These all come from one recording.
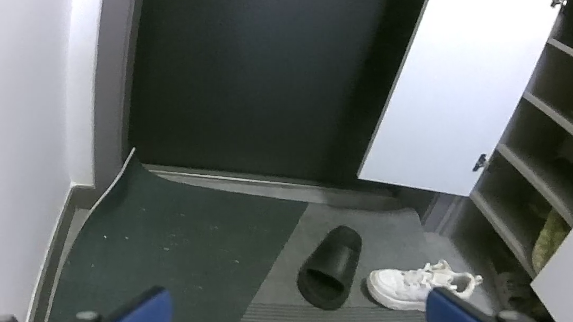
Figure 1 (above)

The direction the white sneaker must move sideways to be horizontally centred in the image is left.
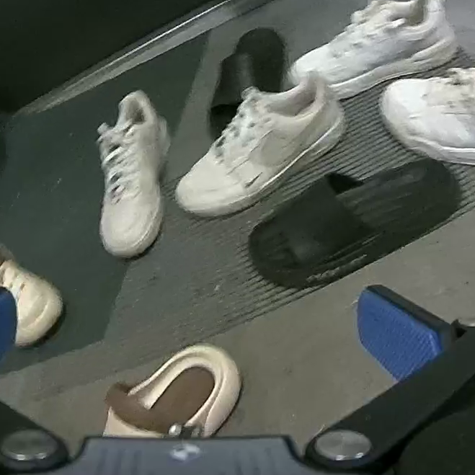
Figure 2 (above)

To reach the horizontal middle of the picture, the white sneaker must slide right.
